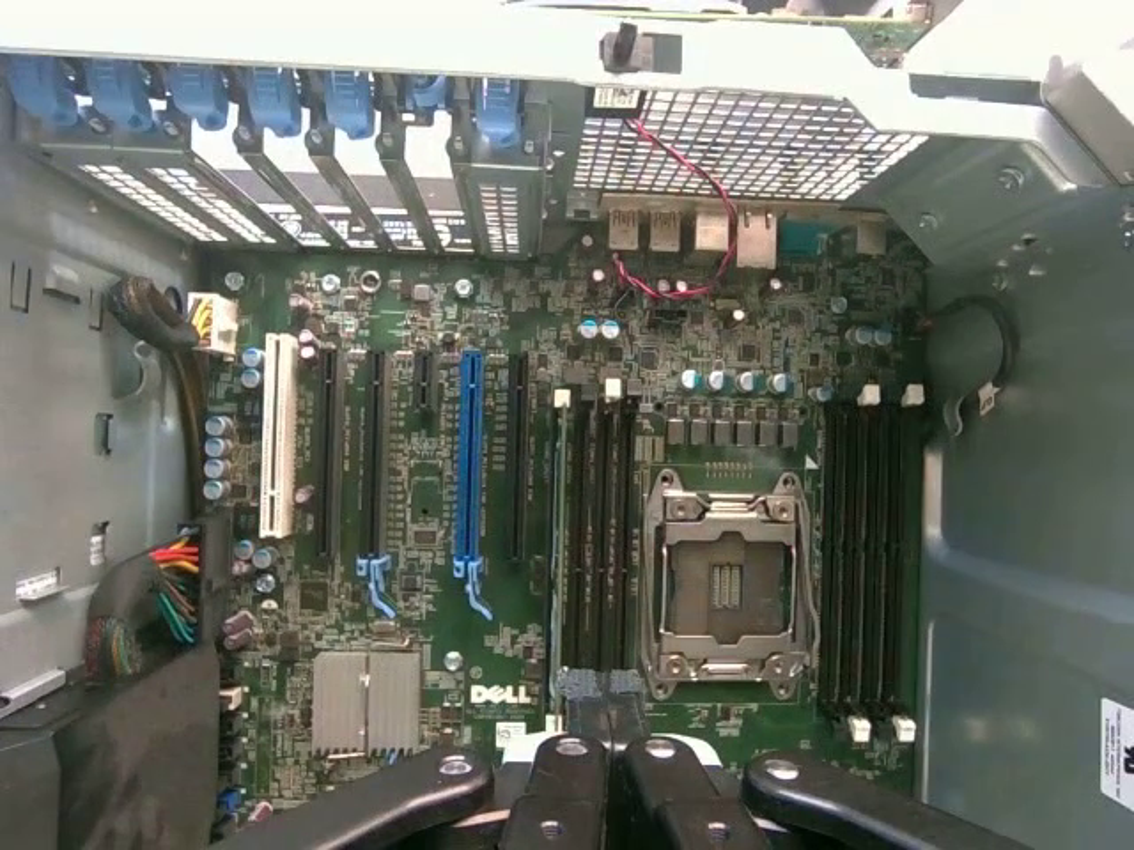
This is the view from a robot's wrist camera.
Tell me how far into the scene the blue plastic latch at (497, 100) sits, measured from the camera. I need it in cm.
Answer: around 19.0 centimeters
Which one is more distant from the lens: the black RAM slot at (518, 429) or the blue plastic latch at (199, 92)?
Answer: the black RAM slot
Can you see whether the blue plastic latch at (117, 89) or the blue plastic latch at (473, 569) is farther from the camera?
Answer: the blue plastic latch at (473, 569)
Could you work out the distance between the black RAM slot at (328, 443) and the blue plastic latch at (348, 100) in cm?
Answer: around 15.4 centimeters
